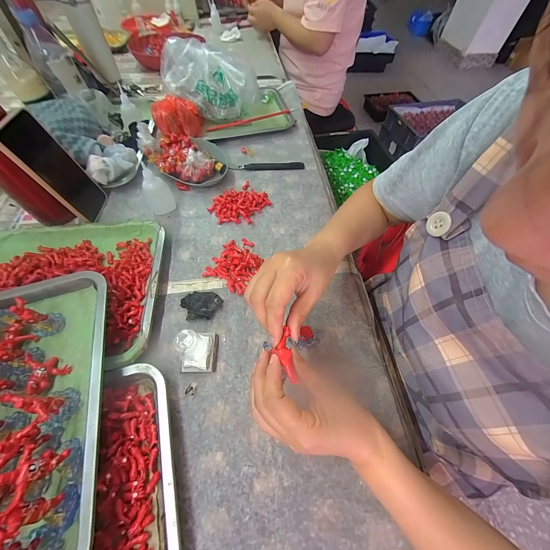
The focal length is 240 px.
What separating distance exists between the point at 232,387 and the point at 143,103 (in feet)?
2.341

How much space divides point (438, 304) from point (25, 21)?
2.657 ft

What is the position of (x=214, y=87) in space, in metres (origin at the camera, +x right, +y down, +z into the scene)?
(-0.134, -0.418, 0.542)

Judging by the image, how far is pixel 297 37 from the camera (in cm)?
83.1

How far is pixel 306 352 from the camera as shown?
32.2cm

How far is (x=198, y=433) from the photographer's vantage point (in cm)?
27.8

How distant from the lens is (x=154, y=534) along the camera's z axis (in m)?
0.232

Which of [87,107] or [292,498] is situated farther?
[87,107]

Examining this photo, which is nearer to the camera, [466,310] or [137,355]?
[466,310]

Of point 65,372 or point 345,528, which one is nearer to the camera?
point 345,528

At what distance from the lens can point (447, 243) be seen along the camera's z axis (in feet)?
0.774

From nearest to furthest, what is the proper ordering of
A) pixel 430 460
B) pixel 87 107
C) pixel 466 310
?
1. pixel 466 310
2. pixel 430 460
3. pixel 87 107

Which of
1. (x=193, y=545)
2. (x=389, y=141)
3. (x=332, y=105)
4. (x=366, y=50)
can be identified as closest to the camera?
(x=193, y=545)

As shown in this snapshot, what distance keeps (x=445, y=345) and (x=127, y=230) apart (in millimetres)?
476

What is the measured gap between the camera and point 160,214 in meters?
0.449

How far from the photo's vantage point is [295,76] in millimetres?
939

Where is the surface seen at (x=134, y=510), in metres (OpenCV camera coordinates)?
(-0.135, 0.227, 0.235)

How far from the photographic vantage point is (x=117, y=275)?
363mm

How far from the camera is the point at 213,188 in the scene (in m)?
0.485

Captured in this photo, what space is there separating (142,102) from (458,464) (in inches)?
36.60

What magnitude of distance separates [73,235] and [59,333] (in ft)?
0.613

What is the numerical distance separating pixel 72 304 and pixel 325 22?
39.61 inches

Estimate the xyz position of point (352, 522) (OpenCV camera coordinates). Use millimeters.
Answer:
(75, 242, 238)
